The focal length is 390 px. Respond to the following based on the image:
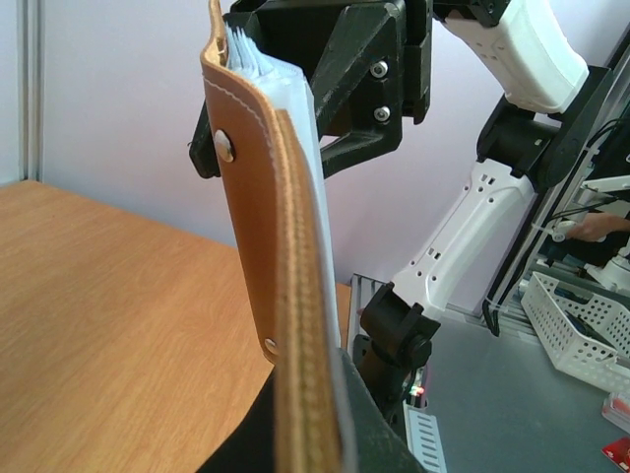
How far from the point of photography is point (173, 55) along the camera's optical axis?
0.698 m

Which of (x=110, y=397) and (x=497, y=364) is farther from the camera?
(x=497, y=364)

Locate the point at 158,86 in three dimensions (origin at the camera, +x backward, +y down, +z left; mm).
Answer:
(-721, -277, 288)

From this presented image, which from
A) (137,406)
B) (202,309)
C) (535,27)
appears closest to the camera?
(535,27)

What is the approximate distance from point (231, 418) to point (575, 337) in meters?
0.599

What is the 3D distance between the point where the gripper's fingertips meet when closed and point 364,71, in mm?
113

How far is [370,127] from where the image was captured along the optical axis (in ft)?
0.590

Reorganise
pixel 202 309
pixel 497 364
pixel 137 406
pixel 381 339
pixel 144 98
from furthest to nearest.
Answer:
pixel 144 98 → pixel 497 364 → pixel 202 309 → pixel 381 339 → pixel 137 406

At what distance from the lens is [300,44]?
0.592 feet

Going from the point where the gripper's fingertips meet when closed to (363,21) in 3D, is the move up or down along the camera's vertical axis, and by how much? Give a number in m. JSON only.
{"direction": "up", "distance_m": 0.117}

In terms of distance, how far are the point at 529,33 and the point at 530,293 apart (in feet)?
2.360

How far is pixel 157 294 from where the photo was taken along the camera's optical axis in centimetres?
58.3

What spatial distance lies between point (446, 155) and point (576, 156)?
300 mm

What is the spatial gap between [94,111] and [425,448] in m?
0.810

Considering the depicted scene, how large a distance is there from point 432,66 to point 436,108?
0.238 feet

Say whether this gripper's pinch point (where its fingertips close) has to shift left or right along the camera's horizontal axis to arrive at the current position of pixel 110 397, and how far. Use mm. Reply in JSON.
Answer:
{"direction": "left", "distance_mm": 215}

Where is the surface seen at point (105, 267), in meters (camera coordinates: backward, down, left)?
(-0.604, 0.053, 0.325)

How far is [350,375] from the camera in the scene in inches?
3.05

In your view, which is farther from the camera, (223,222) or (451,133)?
(223,222)

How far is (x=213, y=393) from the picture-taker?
1.479 feet

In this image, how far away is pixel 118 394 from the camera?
1.359ft

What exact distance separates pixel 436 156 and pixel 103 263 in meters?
0.601

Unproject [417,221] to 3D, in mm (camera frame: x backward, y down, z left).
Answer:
(-763, -25, -210)

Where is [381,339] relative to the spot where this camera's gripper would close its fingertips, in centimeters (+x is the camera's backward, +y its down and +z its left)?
(-36.9, 9.4, -8.3)

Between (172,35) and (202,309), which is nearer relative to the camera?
(202,309)

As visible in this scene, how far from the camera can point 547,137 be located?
0.407m

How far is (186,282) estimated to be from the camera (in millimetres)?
630
